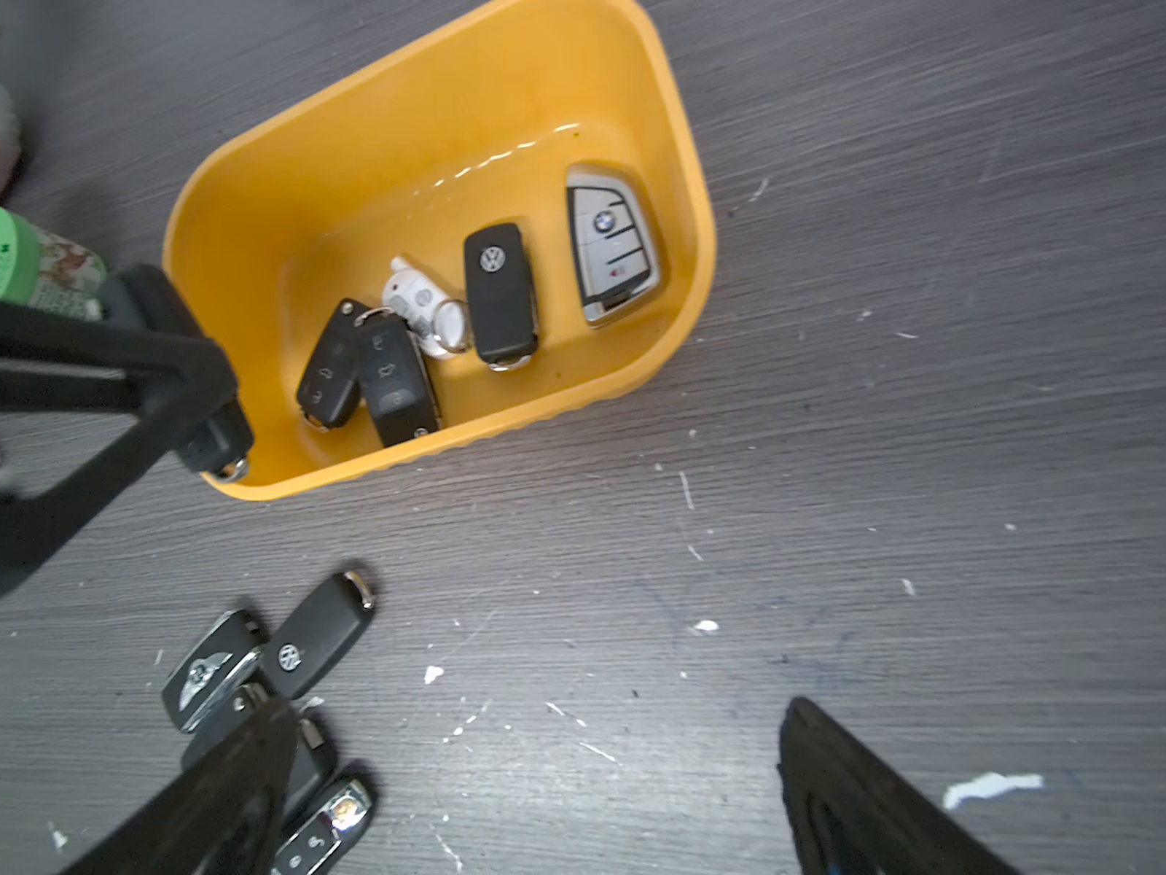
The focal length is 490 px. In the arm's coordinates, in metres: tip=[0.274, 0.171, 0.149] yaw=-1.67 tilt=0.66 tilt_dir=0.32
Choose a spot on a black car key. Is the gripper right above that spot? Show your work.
Black car key: at (327, 621)
Going straight down, the gripper lands at: (647, 598)
Offset right in the image ≈ -0.162 m
Offset up in the image ≈ -0.017 m
Image right, in the arm's axes = (cos(yaw), sin(yaw)) = (cos(-1.67), sin(-1.67)) = (-0.099, -0.995)
Image up, in the arm's axes = (-sin(yaw), cos(yaw)) = (0.995, -0.099)
Move = offset right × image right + offset up × image up = -0.162 × (-0.099, -0.995) + (-0.017) × (0.995, -0.099) = (-0.001, 0.163) m
Goal = tip + move = (0.274, 0.171) + (-0.001, 0.163) = (0.273, 0.334) m
Length of the move = √((-0.001)² + 0.163²) = 0.163 m
Lined up (within 0.02 m)? 0.163 ≥ 0.02, so no
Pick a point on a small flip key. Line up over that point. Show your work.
Small flip key: at (395, 384)
Going straight down, the gripper lands at: (647, 598)
Offset right in the image ≈ -0.117 m
Offset up in the image ≈ 0.094 m
Image right, in the arm's axes = (cos(yaw), sin(yaw)) = (cos(-1.67), sin(-1.67)) = (-0.099, -0.995)
Image up, in the arm's axes = (-sin(yaw), cos(yaw)) = (0.995, -0.099)
Move = offset right × image right + offset up × image up = -0.117 × (-0.099, -0.995) + 0.094 × (0.995, -0.099) = (0.105, 0.107) m
Goal = tip + move = (0.274, 0.171) + (0.105, 0.107) = (0.379, 0.278) m
Length of the move = √(0.105² + 0.107²) = 0.150 m
Lined up before moving (within 0.02 m)? 0.150 ≥ 0.02, so no
